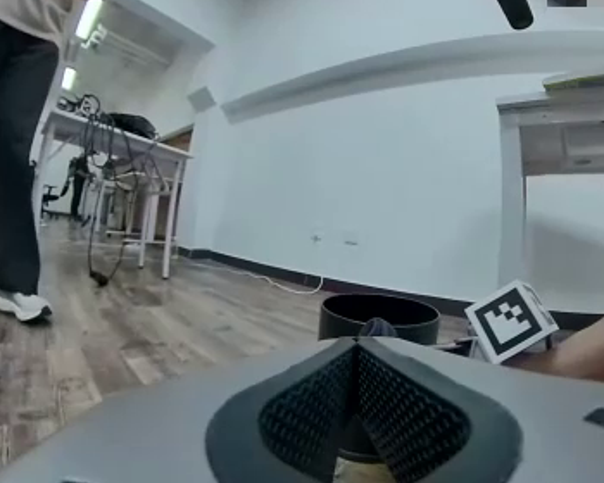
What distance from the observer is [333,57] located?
149.6 cm

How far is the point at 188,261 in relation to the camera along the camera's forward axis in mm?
2246

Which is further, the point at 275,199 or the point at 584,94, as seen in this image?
the point at 275,199

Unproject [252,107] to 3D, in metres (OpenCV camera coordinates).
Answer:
(-0.491, -1.225, 2.251)

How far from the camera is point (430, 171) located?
1.249 metres

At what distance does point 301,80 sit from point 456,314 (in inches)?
73.58

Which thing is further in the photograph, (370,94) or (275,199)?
(275,199)

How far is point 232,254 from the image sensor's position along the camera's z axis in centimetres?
229.4

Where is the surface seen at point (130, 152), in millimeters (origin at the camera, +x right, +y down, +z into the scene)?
(-883, -421, 1196)

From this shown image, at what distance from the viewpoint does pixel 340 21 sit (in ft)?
4.839

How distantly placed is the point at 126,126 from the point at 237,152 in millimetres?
1196

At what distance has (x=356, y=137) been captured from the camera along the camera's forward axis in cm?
154.8

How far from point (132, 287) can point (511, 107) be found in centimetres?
169.7

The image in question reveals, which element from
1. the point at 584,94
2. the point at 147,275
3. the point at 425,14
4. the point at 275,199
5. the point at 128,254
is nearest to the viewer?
the point at 584,94

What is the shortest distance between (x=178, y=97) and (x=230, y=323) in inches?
135.32

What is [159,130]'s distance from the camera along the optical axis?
342.1 centimetres

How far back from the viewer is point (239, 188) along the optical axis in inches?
89.70

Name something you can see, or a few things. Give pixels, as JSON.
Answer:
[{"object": "bin", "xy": [380, 311]}]
